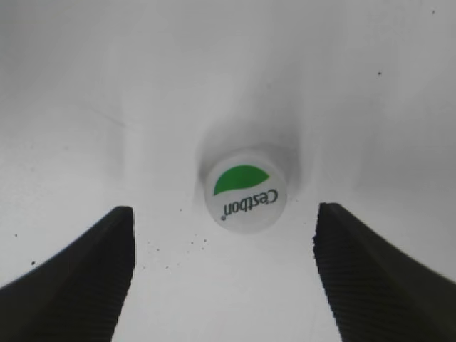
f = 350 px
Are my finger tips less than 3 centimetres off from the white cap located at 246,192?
yes

